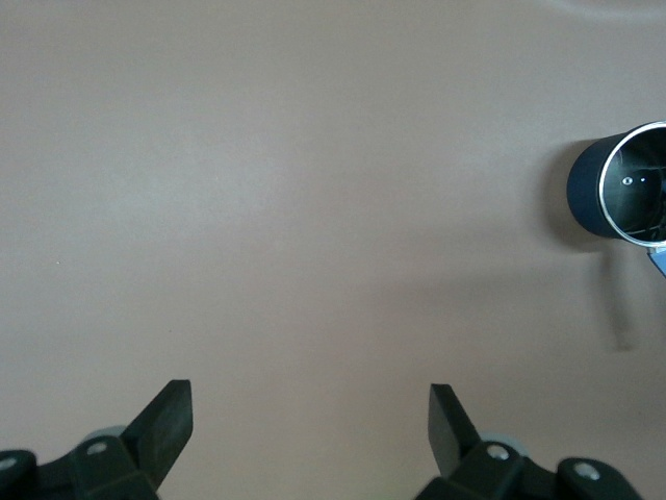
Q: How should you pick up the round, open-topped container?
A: Move right to bring it fully into view, then grip it gently by its handle or rim, keeping it upright.
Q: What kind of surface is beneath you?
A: A plain, smooth beige-grey surface.
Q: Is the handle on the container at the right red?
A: No, the visible part is blue.
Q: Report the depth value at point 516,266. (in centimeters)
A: 64.9 cm
